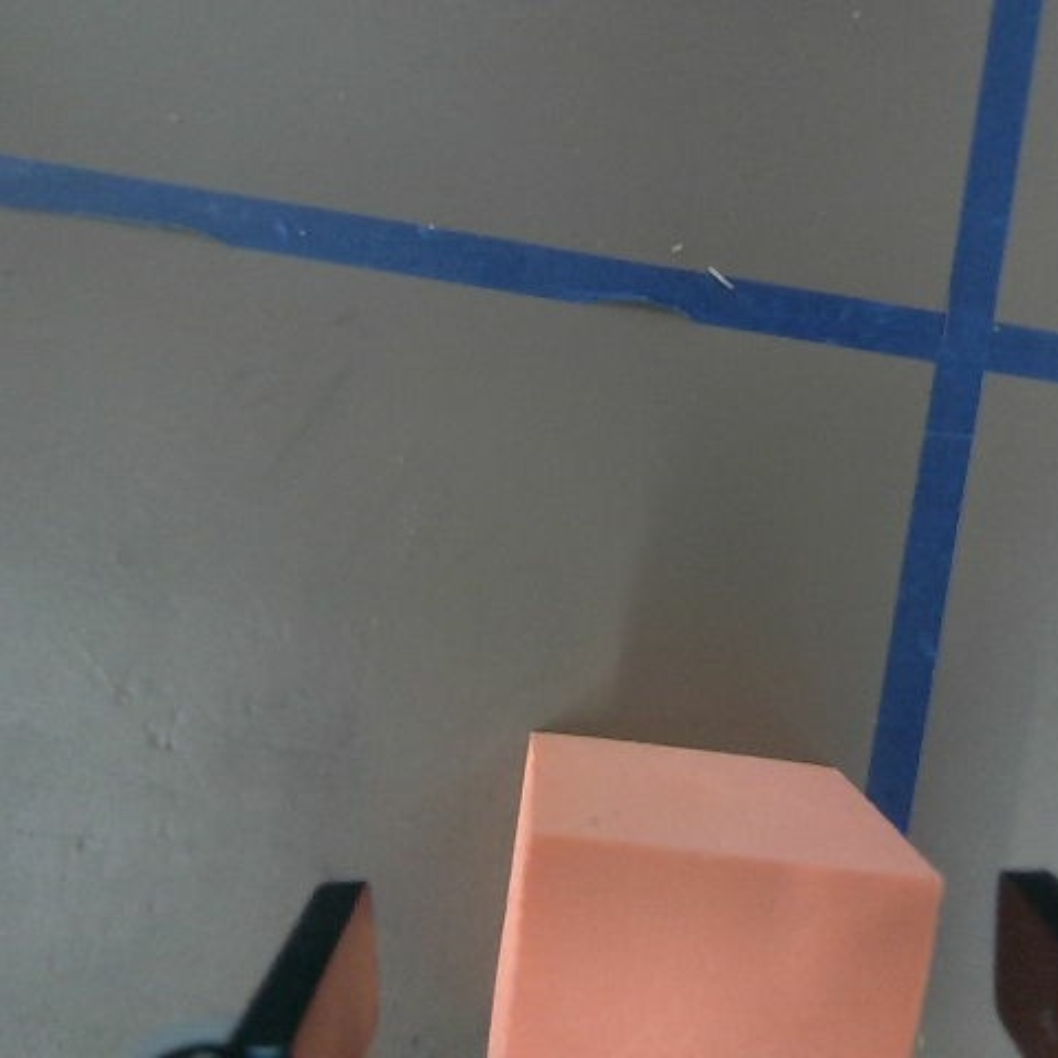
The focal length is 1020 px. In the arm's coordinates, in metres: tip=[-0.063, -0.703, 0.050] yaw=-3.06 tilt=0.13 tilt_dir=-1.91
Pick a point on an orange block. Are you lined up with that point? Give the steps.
Orange block: at (717, 904)
Spot straight below the gripper: (678, 901)
Error right in the picture ≈ 0.004 m
Error up in the picture ≈ 0.004 m
Picture right, in the arm's axes = (cos(yaw), sin(yaw)) = (cos(-3.06), sin(-3.06)) = (-0.997, -0.082)
Picture up, in the arm's axes = (-sin(yaw), cos(yaw)) = (0.082, -0.997)
Move = error right × picture right + error up × picture up = 0.004 × (-0.997, -0.082) + 0.004 × (0.082, -0.997) = (-0.004, -0.004) m
New position = tip + move = (-0.063, -0.703) + (-0.004, -0.004) = (-0.067, -0.707) m
Distance to move = √((-0.004)² + (-0.004)²) = 0.006 m
Lined up (within 0.02 m)? 0.006 < 0.02, so yes
